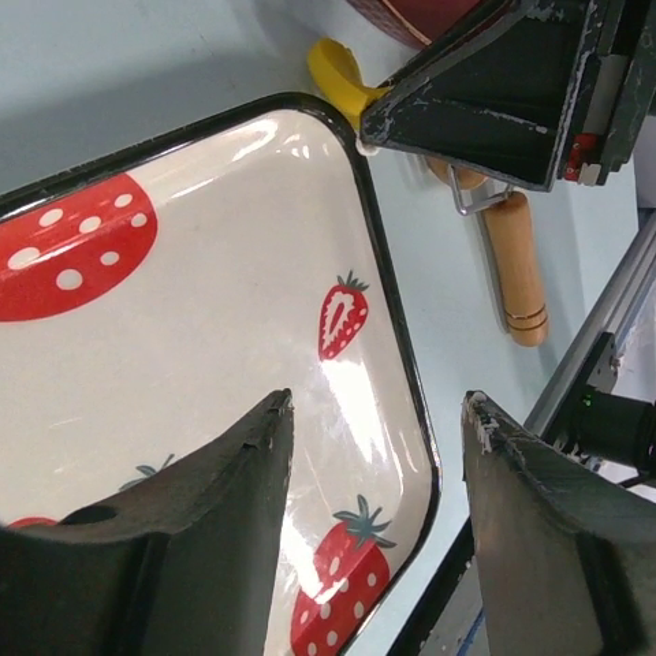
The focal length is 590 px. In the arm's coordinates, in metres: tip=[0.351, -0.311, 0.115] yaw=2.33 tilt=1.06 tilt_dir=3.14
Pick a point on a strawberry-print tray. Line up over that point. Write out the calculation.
Strawberry-print tray: pixel (52, 338)
Going straight down, the gripper lands at: (158, 349)
Offset right in the picture ≈ -0.036 m
Offset up in the picture ≈ 0.010 m
Picture right, in the arm's axes = (cos(yaw), sin(yaw)) = (cos(2.33), sin(2.33)) = (-0.688, 0.725)
Picture up, in the arm's axes = (-sin(yaw), cos(yaw)) = (-0.725, -0.688)
Move = offset right × picture right + offset up × picture up = -0.036 × (-0.688, 0.725) + 0.010 × (-0.725, -0.688) = (0.018, -0.033) m
New position = tip + move = (0.351, -0.311) + (0.018, -0.033) = (0.369, -0.344) m
Length of the move = √(0.018² + (-0.033)²) = 0.038 m
Lined up before the move (within 0.02 m)? 0.038 ≥ 0.02, so no
